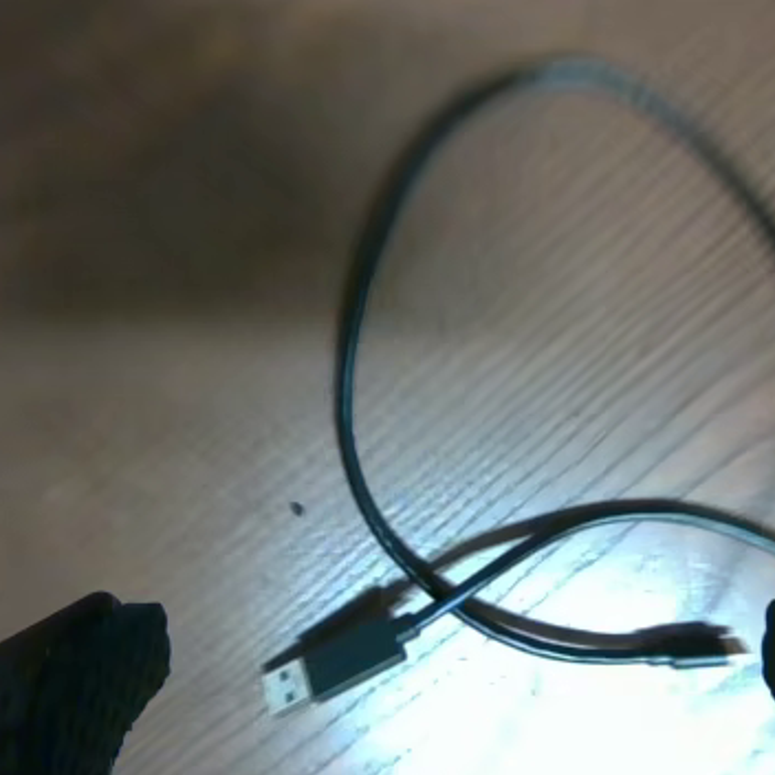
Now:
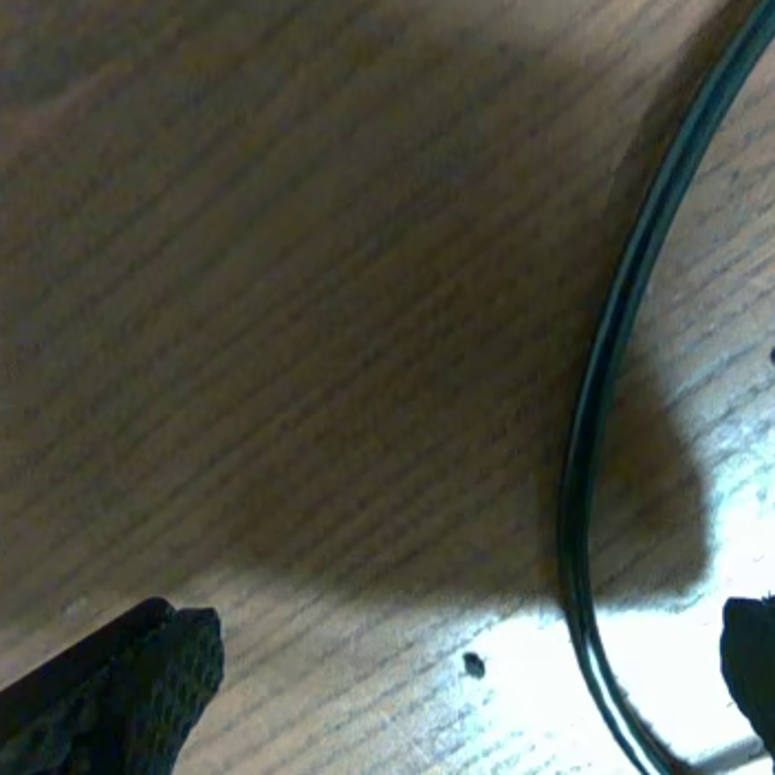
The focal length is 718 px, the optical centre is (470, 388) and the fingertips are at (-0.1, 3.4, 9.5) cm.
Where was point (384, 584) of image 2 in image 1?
[241, 464]
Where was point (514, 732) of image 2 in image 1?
[324, 552]
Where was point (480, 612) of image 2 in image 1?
[296, 475]
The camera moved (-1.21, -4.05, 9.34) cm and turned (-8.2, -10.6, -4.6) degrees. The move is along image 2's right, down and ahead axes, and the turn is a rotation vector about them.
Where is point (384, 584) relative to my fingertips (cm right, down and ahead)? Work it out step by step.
In image 1: (241, 464)
Lens distortion: small
Without the rotation = (241, 464) rotated by (8.2, 10.6, 4.6) degrees = (380, 347)
Shift in y = 347 - 584 = -237 px
Pixels from centre = 347 - 388 = -41 px
Depth = (focal length · move down - pixels from centre · move ahead) / shift = (718 · (-4.05) - (-41) · 9.34) / (-237) = (-2907.9 - (-382.94)) / (-237) = -2524.96 / (-237) = 10.7 cm
Right of the camera = (x - centre x) · depth / focal length = (384 - 470) · 10.7 / 718 = -1.3 cm
Down from the camera = (y - centre y) · depth / focal length = (584 - 388) · 10.7 / 718 = 2.9 cm
From the fingertips = (right, down, depth) - fingertips = (-1.3, 2.9, 10.7) - (-0.1, 3.4, 9.5) = (-1.2, -0.5, 1.2) cm
Between the fingers? maybe
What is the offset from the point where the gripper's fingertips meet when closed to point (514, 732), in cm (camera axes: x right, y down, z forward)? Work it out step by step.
In image 1: (324, 552)
Lens distortion: small
Without the rotation = (324, 552) rotated by (8.2, 10.6, 4.6) degrees = (452, 438)
Shift in y = 438 - 732 = -294 px
Pixels from centre = 438 - 388 = 50 px
Depth = (focal length · move down - pixels from centre · move ahead) / shift = (718 · (-4.05) - 50 · 9.34) / (-294) = (-2907.9 - 467) / (-294) = -3374.9 / (-294) = 11.5 cm
Right of the camera = (x - centre x) · depth / focal length = (514 - 470) · 11.5 / 718 = 0.7 cm
Down from the camera = (y - centre y) · depth / focal length = (732 - 388) · 11.5 / 718 = 5.5 cm
From the fingertips = (right, down, depth) - fingertips = (0.7, 5.5, 11.5) - (-0.1, 3.4, 9.5) = (0.8, 2.1, 2.0) cm
Between the fingers? no
